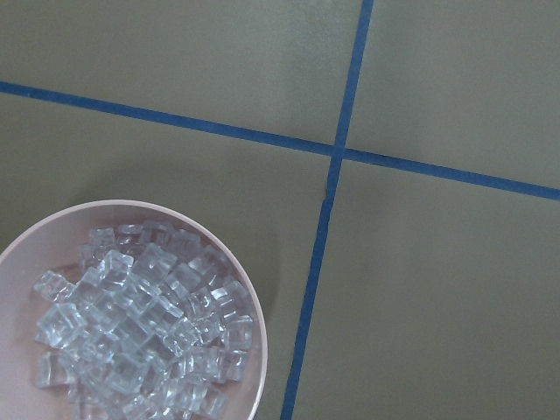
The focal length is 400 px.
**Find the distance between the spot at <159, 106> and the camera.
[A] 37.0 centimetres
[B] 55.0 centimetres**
[A] 37.0 centimetres

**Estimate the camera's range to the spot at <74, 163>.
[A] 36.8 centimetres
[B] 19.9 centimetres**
[A] 36.8 centimetres

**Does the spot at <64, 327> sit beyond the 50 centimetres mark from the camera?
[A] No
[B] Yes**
[A] No

